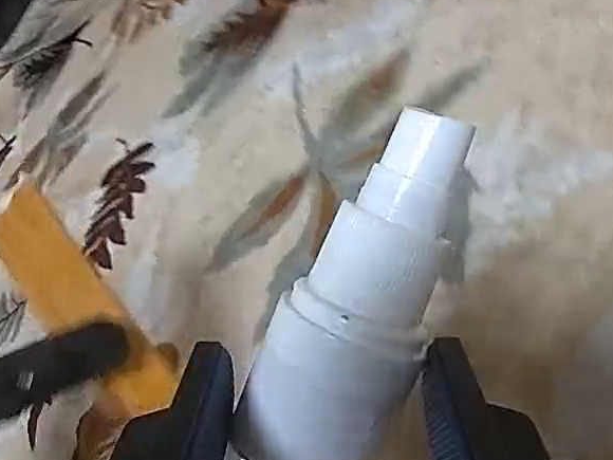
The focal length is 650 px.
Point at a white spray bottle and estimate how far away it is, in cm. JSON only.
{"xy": [345, 365], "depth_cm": 10.9}
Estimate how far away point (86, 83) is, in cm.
61.1
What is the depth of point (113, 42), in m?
0.618
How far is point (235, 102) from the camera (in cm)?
40.7
